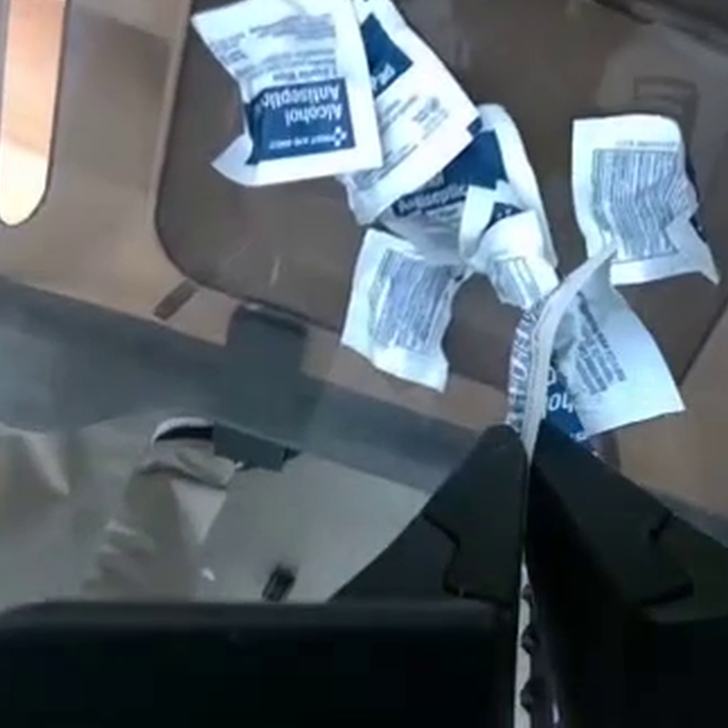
**Question:** Set the gripper width for the thin white packet seen at (404, 280): how wide is it? (in mm)
**Answer:** 32

